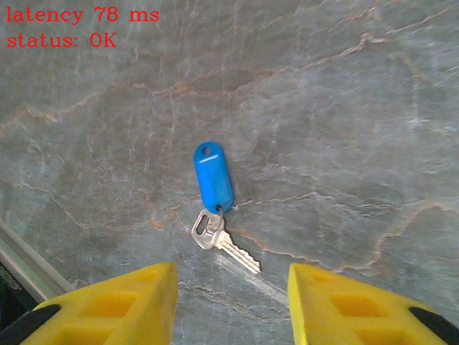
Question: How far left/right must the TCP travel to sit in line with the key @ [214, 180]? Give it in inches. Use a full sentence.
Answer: The horizontal offset in the image from the tool tip to the key @ [214, 180] is 0.5 inches left.

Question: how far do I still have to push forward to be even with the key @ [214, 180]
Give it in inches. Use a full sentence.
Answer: The along-axis distance from the fingertips to the key @ [214, 180] works out to 3.5 inches.

